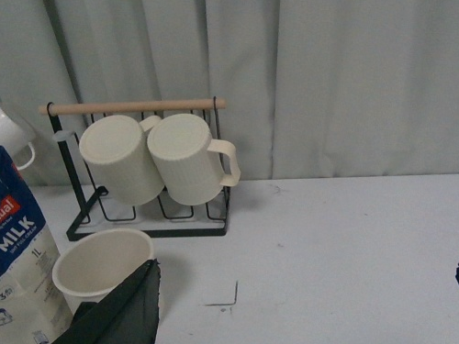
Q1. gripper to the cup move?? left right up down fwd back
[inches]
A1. Shift 7.3 inches left, 8.4 inches down and 8.8 inches forward.

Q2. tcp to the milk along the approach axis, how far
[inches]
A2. It's 6.1 inches.

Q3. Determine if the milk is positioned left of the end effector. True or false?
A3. true

